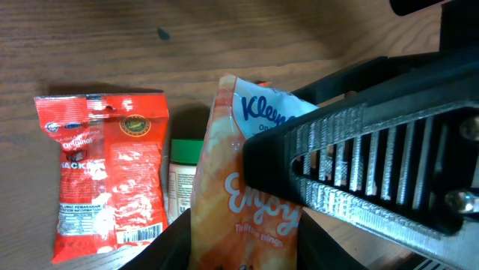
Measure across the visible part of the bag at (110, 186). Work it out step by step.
Real size ≈ 15.3 cm
Opposite edges: (100, 95), (117, 248)
Apparent size = √((117 − 100)² + (248 − 95)²) = 154 px
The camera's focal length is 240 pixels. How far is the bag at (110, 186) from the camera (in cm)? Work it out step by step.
Distance = focal length × real size ÷ apparent size = 240 × 15.3 ÷ 154 = 23.8 cm
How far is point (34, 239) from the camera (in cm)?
23.7
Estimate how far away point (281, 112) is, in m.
0.086
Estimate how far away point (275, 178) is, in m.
0.074
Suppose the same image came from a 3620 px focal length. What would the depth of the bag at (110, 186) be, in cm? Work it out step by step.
Distance = focal length × real size ÷ apparent size = 3620 × 15.3 ÷ 154 = 359.6 cm
